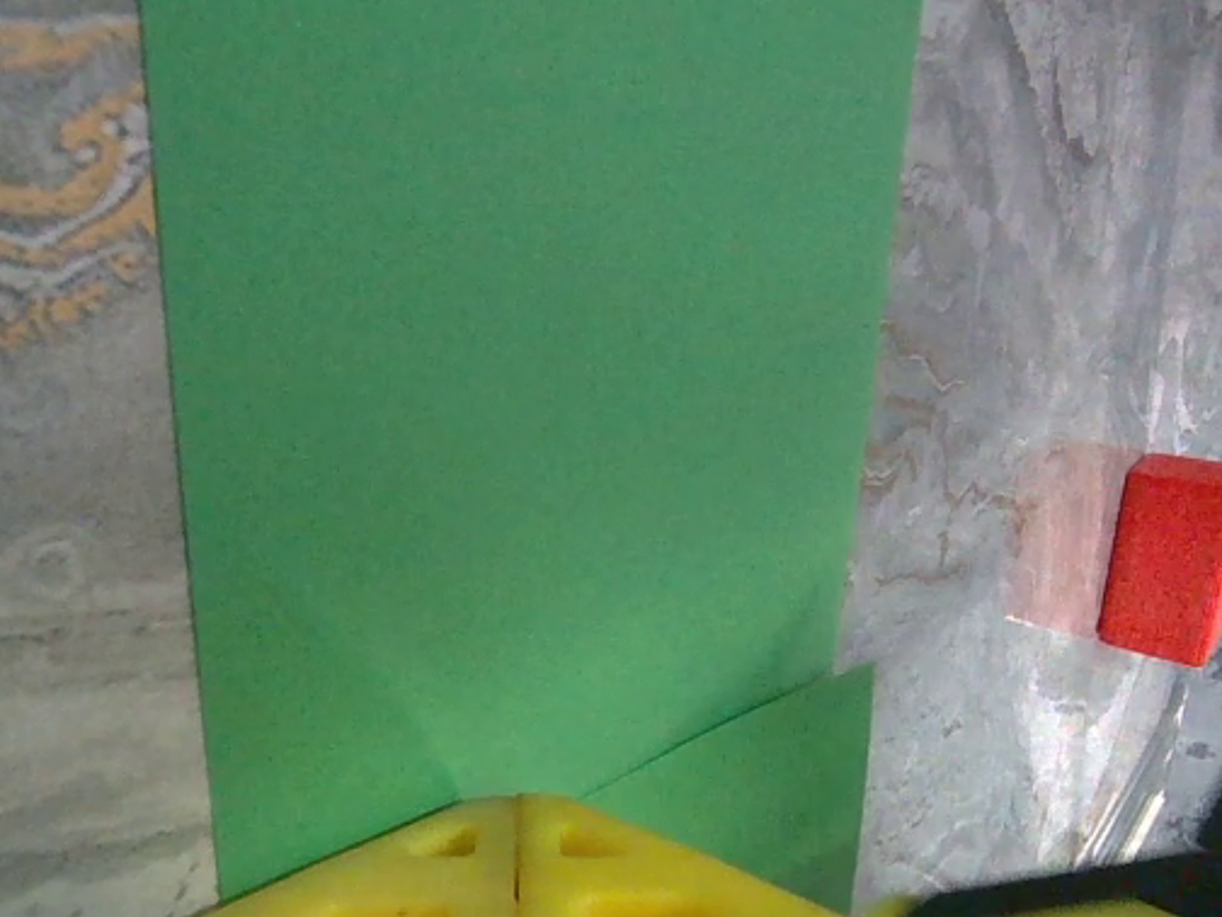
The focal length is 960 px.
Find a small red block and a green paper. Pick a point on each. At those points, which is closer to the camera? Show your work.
Small red block: at (1181, 505), depth ≈ 29.0 cm
Green paper: at (524, 188), depth ≈ 7.9 cm
Depths: 7.9 < 29.0
Closer: green paper
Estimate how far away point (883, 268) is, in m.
0.135
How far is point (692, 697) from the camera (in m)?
0.118
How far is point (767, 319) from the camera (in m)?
0.114
